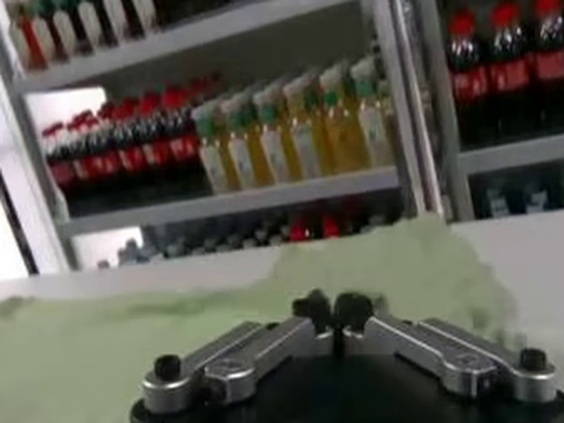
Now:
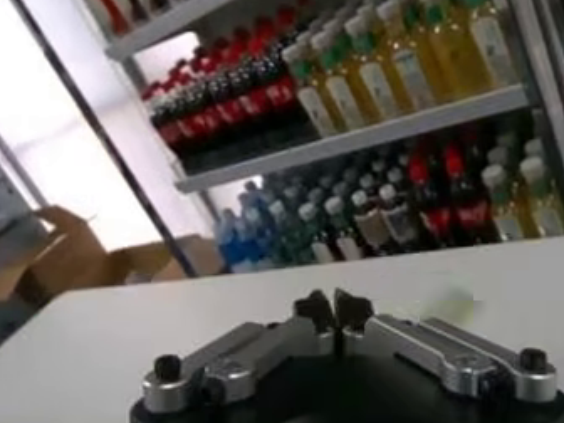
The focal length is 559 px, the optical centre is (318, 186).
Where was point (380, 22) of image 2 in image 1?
[284, 99]
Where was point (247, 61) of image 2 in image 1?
[157, 114]
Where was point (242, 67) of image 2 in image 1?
[151, 119]
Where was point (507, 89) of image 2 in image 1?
[382, 170]
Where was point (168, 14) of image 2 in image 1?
[89, 59]
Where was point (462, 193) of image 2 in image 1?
hidden
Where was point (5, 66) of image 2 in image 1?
out of view
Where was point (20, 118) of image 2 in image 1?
out of view
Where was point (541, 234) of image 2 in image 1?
hidden
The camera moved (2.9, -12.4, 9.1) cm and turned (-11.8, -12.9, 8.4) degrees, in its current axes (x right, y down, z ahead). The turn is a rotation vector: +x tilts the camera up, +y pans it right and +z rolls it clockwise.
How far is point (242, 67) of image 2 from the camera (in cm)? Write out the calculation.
Same point in image 1: (151, 119)
Lens distortion: small
Corrected for the turn = (151, 119) rotated by (11.8, 12.9, -8.4) degrees = (261, 20)
Parallax in y = 20 - 67 = -47 px
Pixels from centre = 20 - 186 = -166 px
Depth = (focal length * move down - pixels from centre * move ahead) / parallax = (559 * (-12.4) - (-166) * 9.1) / (-47) = (-6931.6 - (-1510.6)) / (-47) = -5421 / (-47) = 115.3 cm
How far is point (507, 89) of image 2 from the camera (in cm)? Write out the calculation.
Same point in image 1: (382, 170)
Lens distortion: small
Corrected for the turn = (382, 170) rotated by (11.8, 12.9, -8.4) degrees = (507, 28)
Parallax in y = 28 - 89 = -61 px
Pixels from centre = 28 - 186 = -158 px
Depth = (focal length * move down - pixels from centre * move ahead) / parallax = (559 * (-12.4) - (-158) * 9.1) / (-61) = (-6931.6 - (-1437.8)) / (-61) = -5493.8 / (-61) = 90.1 cm
